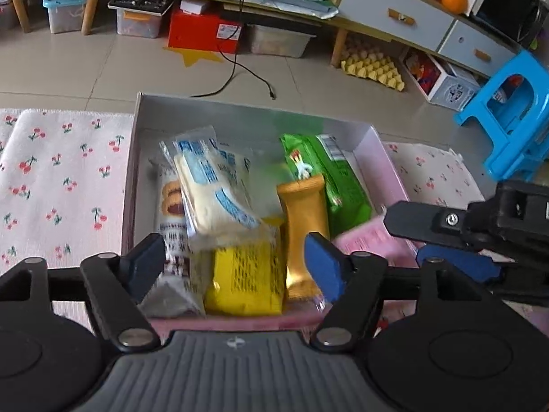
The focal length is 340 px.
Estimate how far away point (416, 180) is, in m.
0.371
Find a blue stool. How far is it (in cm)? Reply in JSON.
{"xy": [520, 134], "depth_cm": 87.5}
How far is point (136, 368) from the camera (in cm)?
5.0
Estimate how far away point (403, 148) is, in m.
0.405
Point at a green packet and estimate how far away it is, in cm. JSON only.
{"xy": [310, 154], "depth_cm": 28.9}
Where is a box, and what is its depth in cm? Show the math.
Position in the image: (205, 30)
Edge pixels: (169, 26), (241, 33)
Span in pixels = sqrt((241 - 169)^2 + (33 - 26)^2) = 72 px
Physical span: about 22.0 cm
Distance = focal length * physical span / span in pixels = 340 * 22.0 / 72 = 103.9 cm
